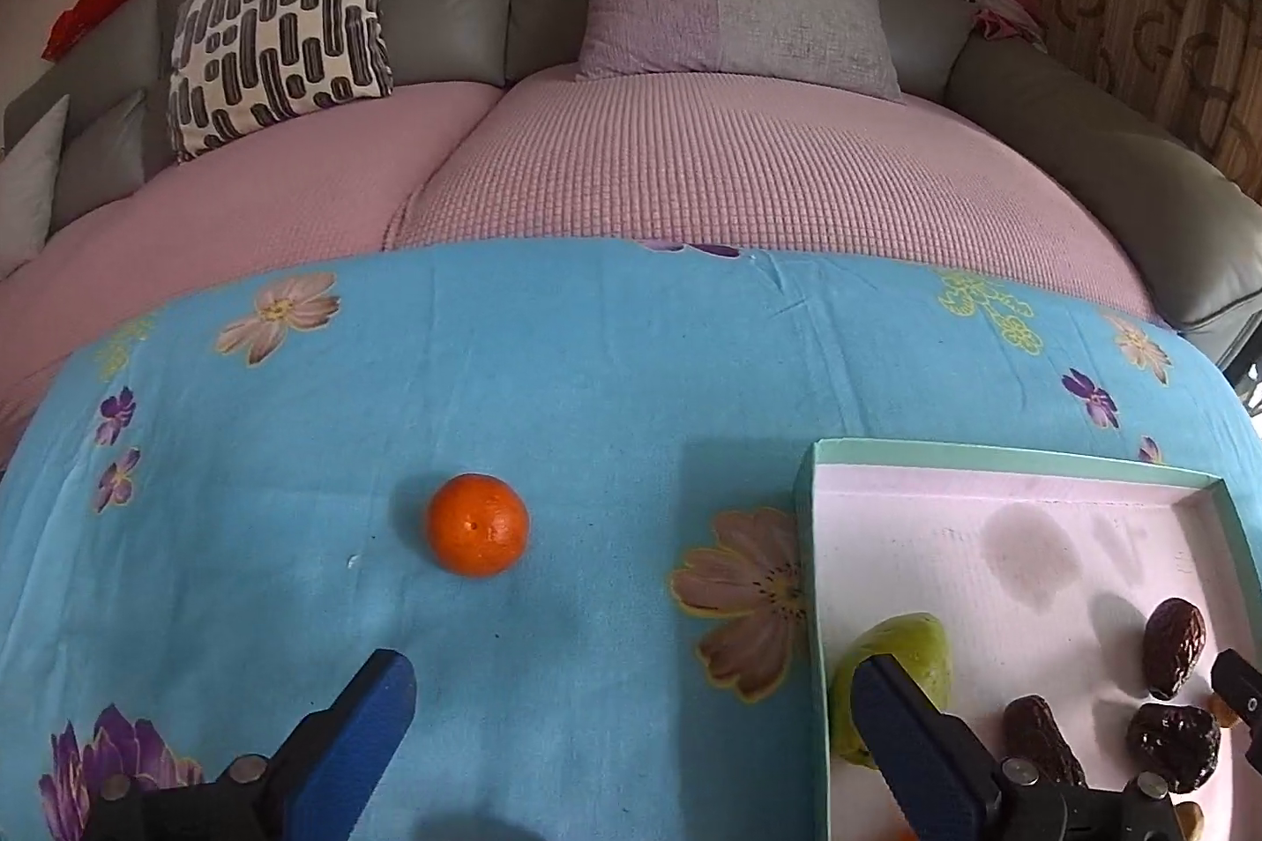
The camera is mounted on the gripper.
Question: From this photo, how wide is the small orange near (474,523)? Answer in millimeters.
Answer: 35 millimeters

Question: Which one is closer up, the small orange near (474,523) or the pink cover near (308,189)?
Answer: the small orange

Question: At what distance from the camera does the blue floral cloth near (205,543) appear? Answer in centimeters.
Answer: 18.6 centimeters

